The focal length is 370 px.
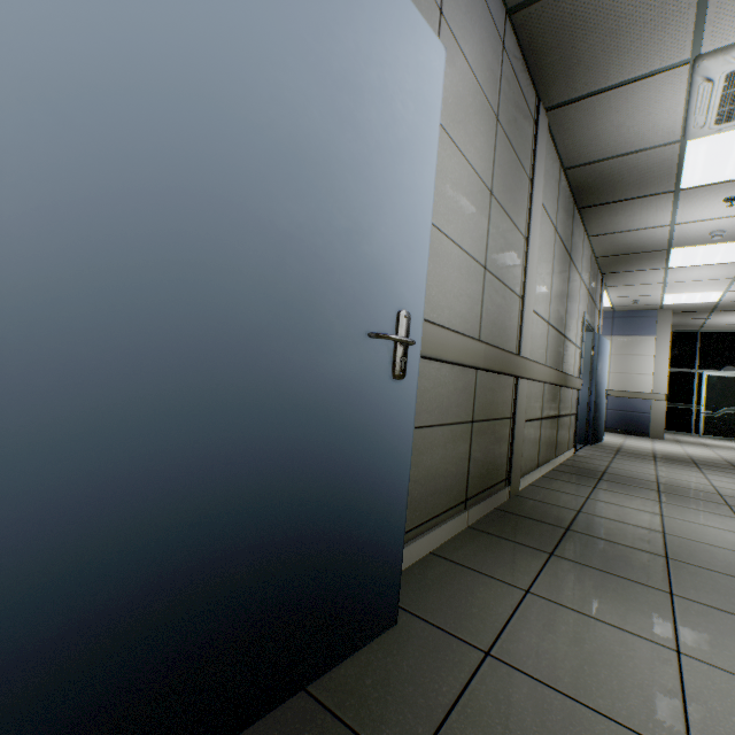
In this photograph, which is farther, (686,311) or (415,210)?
(686,311)

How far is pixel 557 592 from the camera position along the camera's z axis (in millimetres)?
1608

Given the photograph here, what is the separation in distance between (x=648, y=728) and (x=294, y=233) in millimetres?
1572

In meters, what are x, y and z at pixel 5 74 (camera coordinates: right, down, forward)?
(-0.50, -0.41, 0.51)

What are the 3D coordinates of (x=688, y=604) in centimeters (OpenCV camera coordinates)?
(140, 103, 160)

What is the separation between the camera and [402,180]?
117 cm

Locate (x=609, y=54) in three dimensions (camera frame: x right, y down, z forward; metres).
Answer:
(1.71, -2.21, 2.60)

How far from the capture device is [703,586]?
5.84ft

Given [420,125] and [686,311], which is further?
[686,311]

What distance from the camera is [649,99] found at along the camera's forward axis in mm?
2951

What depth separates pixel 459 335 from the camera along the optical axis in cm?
198

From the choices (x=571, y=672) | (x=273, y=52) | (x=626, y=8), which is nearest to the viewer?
(x=273, y=52)

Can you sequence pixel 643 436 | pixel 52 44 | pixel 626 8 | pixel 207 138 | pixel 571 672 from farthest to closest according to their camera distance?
pixel 643 436 > pixel 626 8 > pixel 571 672 > pixel 207 138 > pixel 52 44

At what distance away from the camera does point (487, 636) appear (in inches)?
50.2

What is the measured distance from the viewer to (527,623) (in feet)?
4.50

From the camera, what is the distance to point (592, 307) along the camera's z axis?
6484mm

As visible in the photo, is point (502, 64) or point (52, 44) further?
point (502, 64)

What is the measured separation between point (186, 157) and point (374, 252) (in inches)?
21.2

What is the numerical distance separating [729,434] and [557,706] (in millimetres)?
14091

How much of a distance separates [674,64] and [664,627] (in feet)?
11.7

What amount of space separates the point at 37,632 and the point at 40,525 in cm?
16

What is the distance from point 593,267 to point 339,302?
22.4ft

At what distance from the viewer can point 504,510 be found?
8.67 feet
